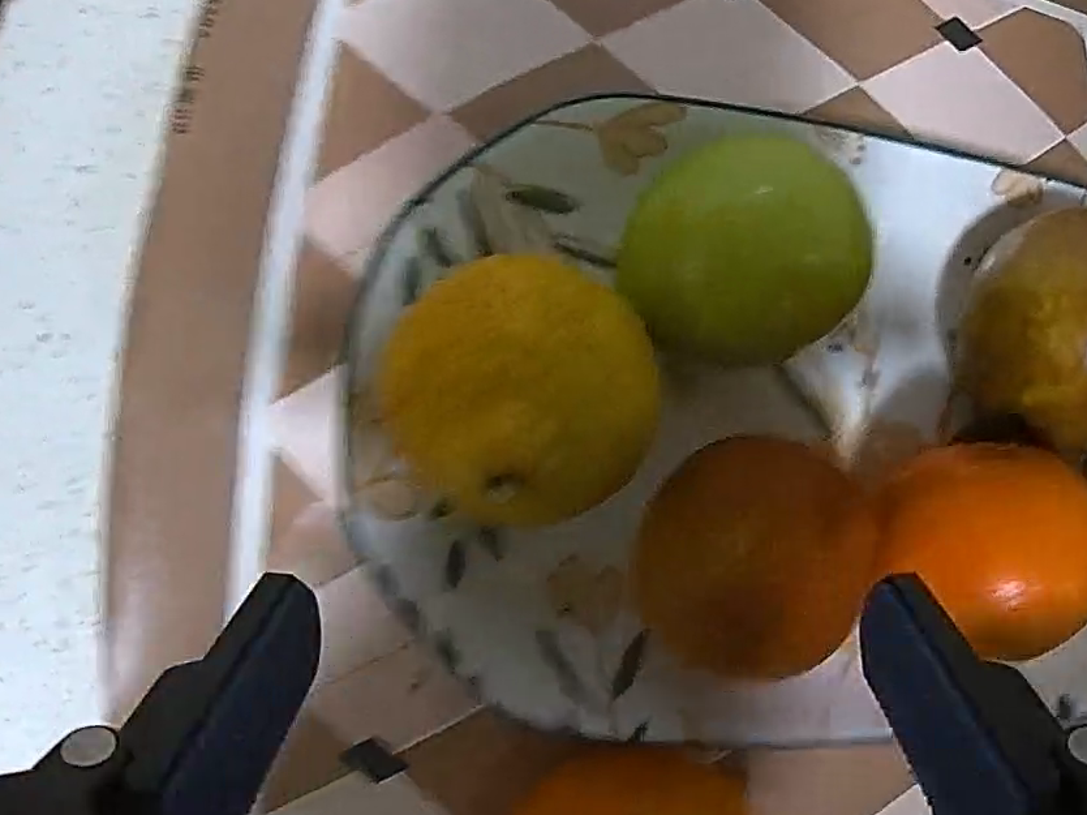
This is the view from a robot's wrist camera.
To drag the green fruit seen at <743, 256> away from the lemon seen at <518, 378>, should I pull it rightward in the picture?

yes

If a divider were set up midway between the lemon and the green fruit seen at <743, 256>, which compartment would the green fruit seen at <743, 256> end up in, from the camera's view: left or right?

right

